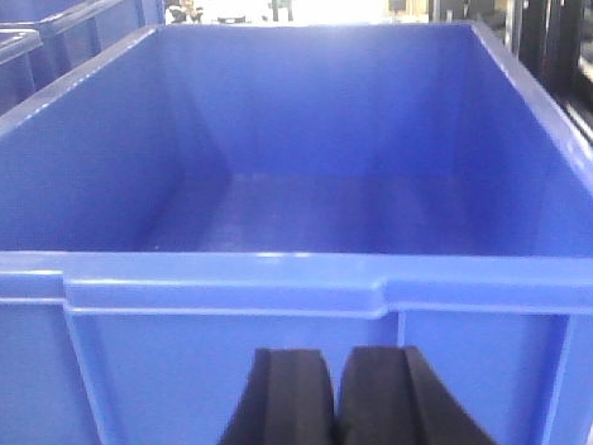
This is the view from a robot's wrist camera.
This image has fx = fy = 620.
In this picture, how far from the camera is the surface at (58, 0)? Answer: About 1.12 m.
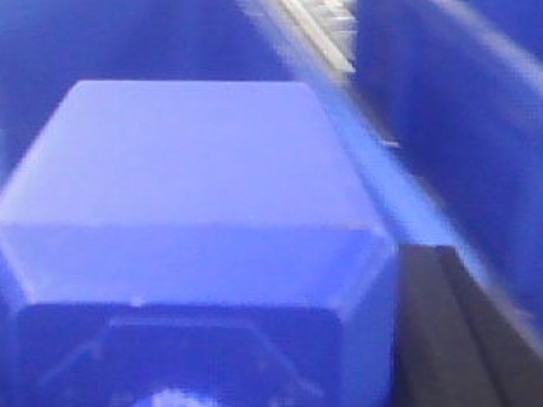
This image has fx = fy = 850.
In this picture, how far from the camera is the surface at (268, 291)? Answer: About 0.08 m.
